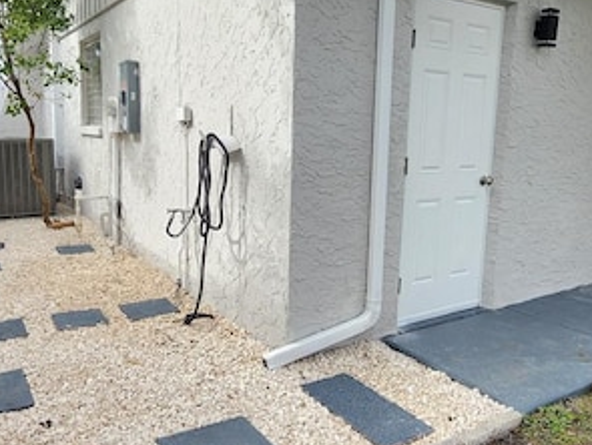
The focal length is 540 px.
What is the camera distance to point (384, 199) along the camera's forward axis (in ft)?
12.0

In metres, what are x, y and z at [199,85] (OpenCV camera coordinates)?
(-0.79, -1.12, 4.28)

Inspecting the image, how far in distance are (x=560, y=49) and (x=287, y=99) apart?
9.01 ft

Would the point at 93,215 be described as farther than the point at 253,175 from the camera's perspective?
Yes

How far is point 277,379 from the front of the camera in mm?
3337

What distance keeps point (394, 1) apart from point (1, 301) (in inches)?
152

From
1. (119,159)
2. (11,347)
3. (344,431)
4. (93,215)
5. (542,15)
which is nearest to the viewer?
(344,431)

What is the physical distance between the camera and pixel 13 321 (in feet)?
13.2

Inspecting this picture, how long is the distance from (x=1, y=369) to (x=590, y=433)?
3.43 metres

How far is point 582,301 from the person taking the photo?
4996 mm

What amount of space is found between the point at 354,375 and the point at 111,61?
502 cm

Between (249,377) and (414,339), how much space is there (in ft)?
4.26

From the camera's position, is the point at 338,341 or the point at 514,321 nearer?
the point at 338,341

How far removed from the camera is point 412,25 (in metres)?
3.61

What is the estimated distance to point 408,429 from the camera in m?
2.90

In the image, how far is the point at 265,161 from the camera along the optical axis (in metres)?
3.51

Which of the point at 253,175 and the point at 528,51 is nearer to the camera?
the point at 253,175

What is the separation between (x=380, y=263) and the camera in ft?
12.2

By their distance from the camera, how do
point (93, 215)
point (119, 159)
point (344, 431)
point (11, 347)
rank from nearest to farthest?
point (344, 431) → point (11, 347) → point (119, 159) → point (93, 215)

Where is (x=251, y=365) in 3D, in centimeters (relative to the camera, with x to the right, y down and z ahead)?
(-29, 92, 349)

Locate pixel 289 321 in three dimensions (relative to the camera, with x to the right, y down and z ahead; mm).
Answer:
(-49, 631, 3476)

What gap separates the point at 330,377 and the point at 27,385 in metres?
1.81

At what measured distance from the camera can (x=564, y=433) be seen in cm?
302
